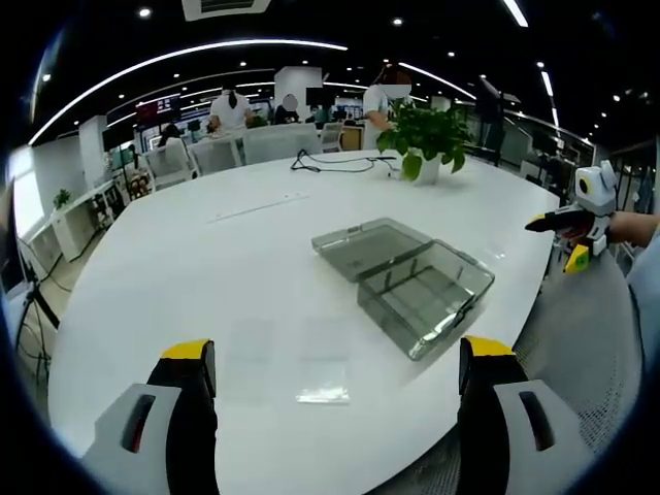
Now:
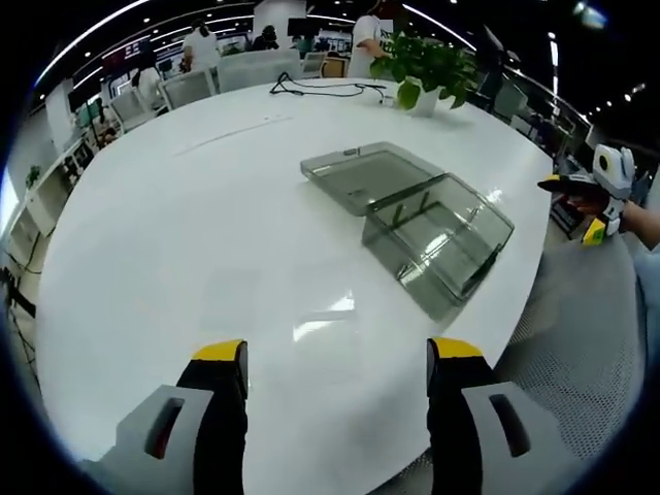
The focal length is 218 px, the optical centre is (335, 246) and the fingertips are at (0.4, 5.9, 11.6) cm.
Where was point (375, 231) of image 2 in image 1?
[366, 294]
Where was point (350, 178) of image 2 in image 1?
[350, 252]
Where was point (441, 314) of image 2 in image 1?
[422, 355]
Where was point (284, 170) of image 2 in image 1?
[297, 244]
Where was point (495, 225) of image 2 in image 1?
[478, 278]
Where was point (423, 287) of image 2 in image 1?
[406, 336]
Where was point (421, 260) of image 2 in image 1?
[407, 315]
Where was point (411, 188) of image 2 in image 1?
[400, 256]
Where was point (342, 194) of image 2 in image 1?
[342, 265]
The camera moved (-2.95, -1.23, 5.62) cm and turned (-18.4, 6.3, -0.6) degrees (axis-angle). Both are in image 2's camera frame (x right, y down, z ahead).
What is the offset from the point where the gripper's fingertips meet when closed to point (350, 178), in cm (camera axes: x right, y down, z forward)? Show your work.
In image 1: (350, 252)
Lens distortion: small
With the camera's turn undone = (350, 252) rotated by (18.4, -6.3, 0.6) degrees = (326, 180)
Disparity in x = 326 - 350 = -24 px
Pixels from centre = 326 - 335 = -9 px
Depth = (focal length * move right - pixels from centre * move ahead) / disparity = (218 * (-2.95) - (-9) * 5.62) / (-24) = (-643.1 - (-50.58)) / (-24) = -592.52 / (-24) = 24.7 cm
Right of the camera: about 1.7 cm
Down from the camera: about -7.9 cm
From the fingertips = (right, down, depth) - fingertips = (1.7, -7.9, 24.7) - (0.4, 5.9, 11.6) = (1.3, -13.8, 13.1) cm
Between the fingers? no
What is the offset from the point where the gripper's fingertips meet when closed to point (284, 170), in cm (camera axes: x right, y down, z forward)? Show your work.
In image 1: (297, 244)
Lens distortion: too large to triangulate
Depth by eye: about 29.4 cm
Right of the camera: about -7.4 cm
Down from the camera: about -10.9 cm
From the fingertips = (right, down, depth) - fingertips = (-7.4, -10.9, 29.4) - (0.4, 5.9, 11.6) = (-7.8, -16.8, 17.8) cm
Between the fingers? no
